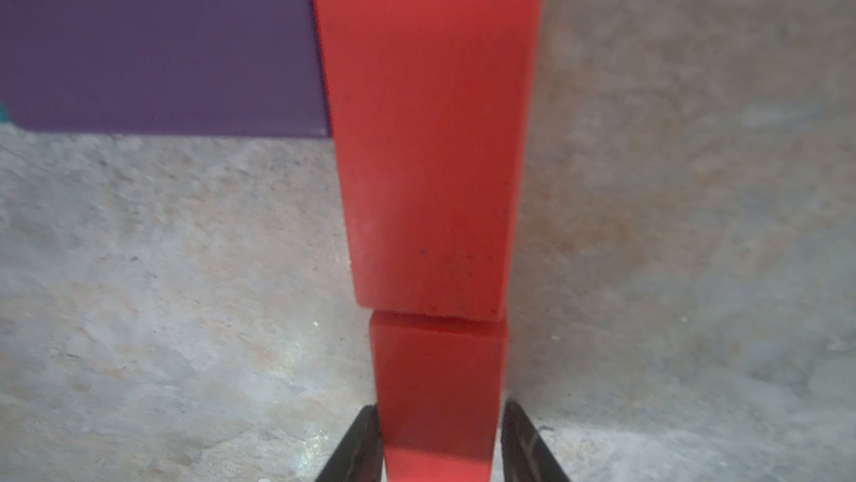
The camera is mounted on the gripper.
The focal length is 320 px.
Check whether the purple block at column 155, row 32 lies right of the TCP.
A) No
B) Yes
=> A
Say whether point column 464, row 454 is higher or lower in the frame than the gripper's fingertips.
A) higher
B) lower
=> B
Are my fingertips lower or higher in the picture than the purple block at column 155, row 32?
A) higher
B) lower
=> B
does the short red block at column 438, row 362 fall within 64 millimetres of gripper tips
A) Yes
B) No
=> A
